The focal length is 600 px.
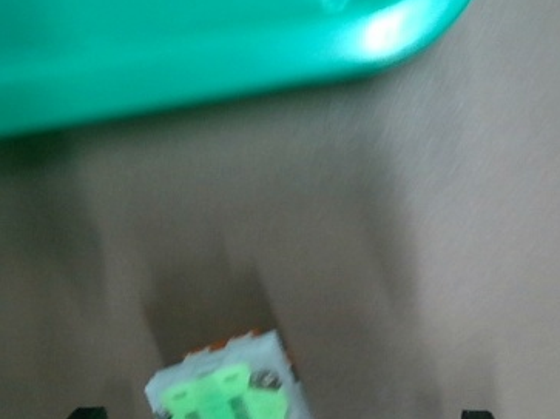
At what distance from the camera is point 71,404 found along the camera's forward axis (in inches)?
7.19

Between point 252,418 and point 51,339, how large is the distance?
0.247ft

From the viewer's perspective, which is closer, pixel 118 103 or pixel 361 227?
pixel 118 103

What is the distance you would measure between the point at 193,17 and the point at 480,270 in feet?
0.349

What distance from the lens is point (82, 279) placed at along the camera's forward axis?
176 mm

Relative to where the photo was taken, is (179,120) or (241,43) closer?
(241,43)

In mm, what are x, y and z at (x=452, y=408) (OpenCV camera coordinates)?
(51, 59, 175)

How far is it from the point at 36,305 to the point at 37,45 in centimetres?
7.4

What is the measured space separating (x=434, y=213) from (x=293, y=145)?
44mm

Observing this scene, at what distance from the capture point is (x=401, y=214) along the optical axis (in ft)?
0.549

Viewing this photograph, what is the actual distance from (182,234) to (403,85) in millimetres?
75

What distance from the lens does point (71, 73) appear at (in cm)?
14.6

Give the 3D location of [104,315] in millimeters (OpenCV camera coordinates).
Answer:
(-50, 30, 177)

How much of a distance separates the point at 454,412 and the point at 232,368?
78 millimetres

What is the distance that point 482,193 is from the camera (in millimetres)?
165

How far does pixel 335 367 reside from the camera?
175mm

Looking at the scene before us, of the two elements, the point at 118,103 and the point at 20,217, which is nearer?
the point at 118,103

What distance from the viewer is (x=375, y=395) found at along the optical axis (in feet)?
0.577

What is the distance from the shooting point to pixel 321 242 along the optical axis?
17.0cm

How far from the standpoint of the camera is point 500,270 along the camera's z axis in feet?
0.551

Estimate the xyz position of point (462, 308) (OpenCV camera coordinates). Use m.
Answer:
(0.053, 0.029, 0.170)
